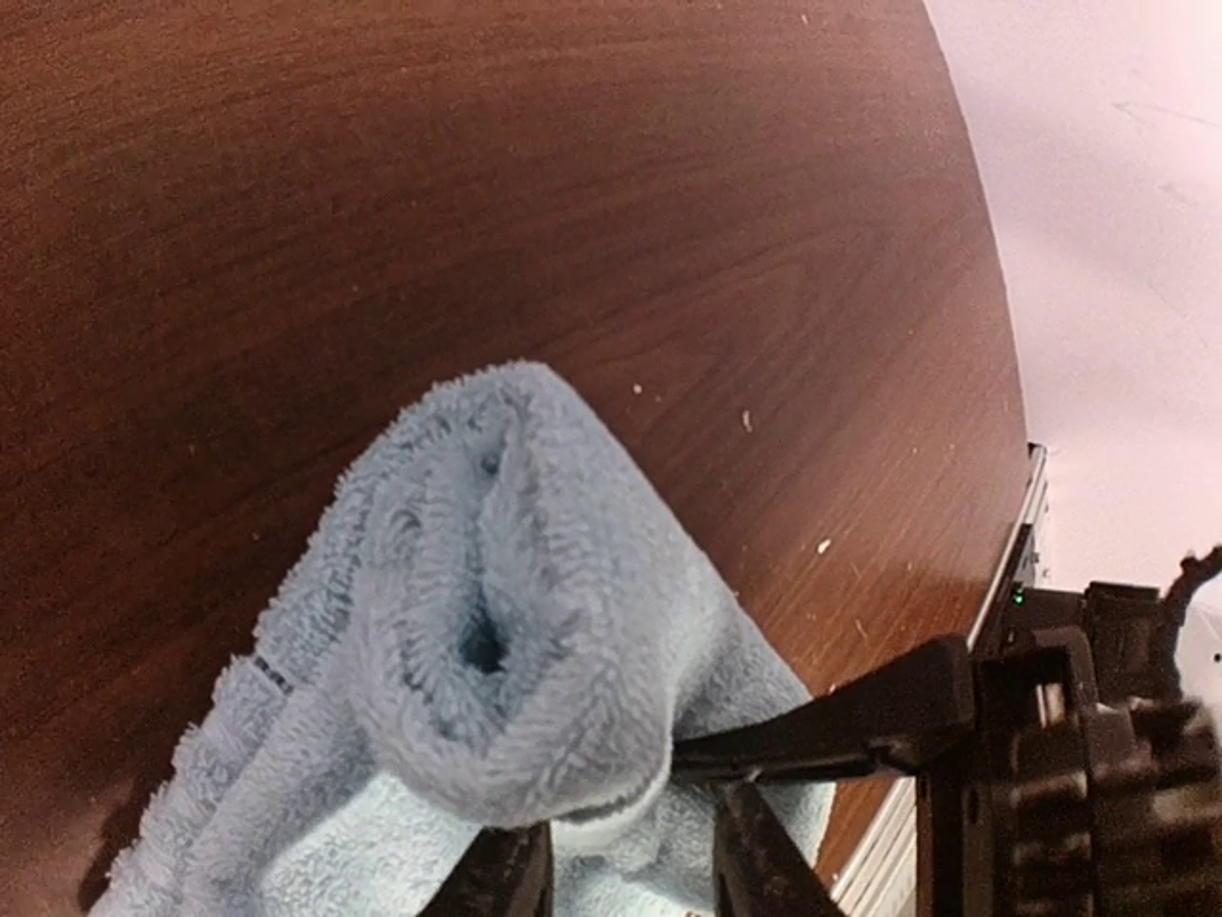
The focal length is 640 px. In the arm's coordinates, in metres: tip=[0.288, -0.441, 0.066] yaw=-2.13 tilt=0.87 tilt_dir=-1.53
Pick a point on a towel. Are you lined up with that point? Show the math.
Towel: pixel (493, 639)
Going straight down, the gripper lands at: (459, 718)
Offset right in the picture ≈ -0.015 m, ignoring height (the point only appears right of the landing spot because of the viewpoint)
Offset up in the picture ≈ 0.028 m
Picture right, in the arm's axes = (cos(yaw), sin(yaw)) = (cos(-2.13), sin(-2.13)) = (-0.531, -0.848)
Picture up, in the arm's axes = (-sin(yaw), cos(yaw)) = (0.848, -0.531)
Move = offset right × picture right + offset up × picture up = -0.015 × (-0.531, -0.848) + 0.028 × (0.848, -0.531) = (0.032, -0.002) m
New position = tip + move = (0.288, -0.441) + (0.032, -0.002) = (0.320, -0.443) m
Length of the move = √(0.032² + (-0.002)²) = 0.032 m
Lined up (within 0.02 m)? 0.032 ≥ 0.02, so no
